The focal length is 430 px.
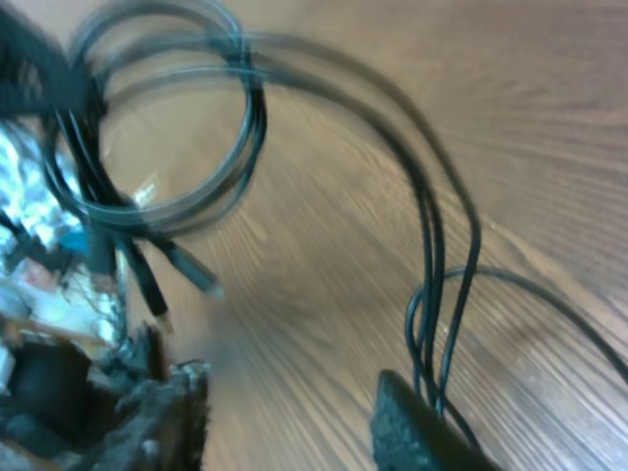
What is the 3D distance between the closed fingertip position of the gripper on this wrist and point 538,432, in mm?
214

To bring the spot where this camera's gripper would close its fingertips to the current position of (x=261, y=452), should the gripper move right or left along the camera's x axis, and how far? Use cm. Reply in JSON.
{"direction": "left", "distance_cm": 4.1}

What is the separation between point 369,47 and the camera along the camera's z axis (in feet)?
1.99

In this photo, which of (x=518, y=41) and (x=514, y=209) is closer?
(x=514, y=209)

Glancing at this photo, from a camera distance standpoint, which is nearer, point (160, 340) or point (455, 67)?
point (455, 67)

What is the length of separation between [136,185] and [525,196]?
0.77 m

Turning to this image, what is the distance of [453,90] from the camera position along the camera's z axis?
17.49 inches

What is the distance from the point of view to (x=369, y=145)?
485 millimetres

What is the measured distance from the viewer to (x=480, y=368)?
284 millimetres

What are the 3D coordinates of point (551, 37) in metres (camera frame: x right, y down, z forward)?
(0.219, -0.183, 0.398)

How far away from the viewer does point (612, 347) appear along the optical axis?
245 mm

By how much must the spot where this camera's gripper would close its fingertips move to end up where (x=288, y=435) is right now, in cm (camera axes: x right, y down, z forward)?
(-1.7, 13.1, 25.5)

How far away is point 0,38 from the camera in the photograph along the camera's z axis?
155 millimetres

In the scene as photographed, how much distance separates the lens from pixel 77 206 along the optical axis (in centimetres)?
17.6

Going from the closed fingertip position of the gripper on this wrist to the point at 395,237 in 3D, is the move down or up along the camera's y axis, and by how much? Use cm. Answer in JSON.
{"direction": "up", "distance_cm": 3.3}

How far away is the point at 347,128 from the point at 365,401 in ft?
1.09

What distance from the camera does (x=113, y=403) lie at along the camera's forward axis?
0.41m

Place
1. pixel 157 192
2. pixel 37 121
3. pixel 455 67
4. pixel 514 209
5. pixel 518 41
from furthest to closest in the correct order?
pixel 157 192 > pixel 455 67 > pixel 518 41 > pixel 514 209 > pixel 37 121

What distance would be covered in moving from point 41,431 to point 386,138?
43.5 cm

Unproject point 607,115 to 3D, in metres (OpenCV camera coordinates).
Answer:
(0.218, -0.089, 0.321)

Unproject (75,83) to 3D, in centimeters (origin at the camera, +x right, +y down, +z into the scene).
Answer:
(-9.6, -6.1, 16.5)

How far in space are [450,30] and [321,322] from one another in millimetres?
374

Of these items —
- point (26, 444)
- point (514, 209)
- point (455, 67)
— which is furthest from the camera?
point (455, 67)

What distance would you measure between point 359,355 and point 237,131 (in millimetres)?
524

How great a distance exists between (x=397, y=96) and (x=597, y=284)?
31.6 centimetres

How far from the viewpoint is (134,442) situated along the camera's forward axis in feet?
0.20
